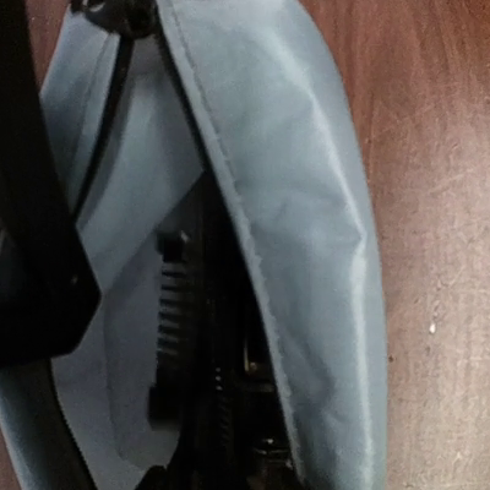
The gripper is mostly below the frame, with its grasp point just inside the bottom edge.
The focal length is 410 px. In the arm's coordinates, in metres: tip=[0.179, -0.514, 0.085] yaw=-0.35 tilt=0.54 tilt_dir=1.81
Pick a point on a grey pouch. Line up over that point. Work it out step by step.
Grey pouch: at (304, 211)
Where the gripper would land: (221, 485)
Error right in the image ≈ 0.021 m
Error up in the image ≈ 0.063 m
Image right, in the arm's axes = (cos(yaw), sin(yaw)) = (cos(-0.35), sin(-0.35)) = (0.939, -0.343)
Image up, in the arm's axes = (-sin(yaw), cos(yaw)) = (0.343, 0.939)
Move = error right × image right + error up × image up = 0.021 × (0.939, -0.343) + 0.063 × (0.343, 0.939) = (0.041, 0.052) m
Target = tip + move = (0.179, -0.514) + (0.041, 0.052) = (0.220, -0.462) m
Distance to move = √(0.041² + 0.052²) = 0.066 m
Lined up before moving (within 0.02 m)? 0.066 ≥ 0.02, so no
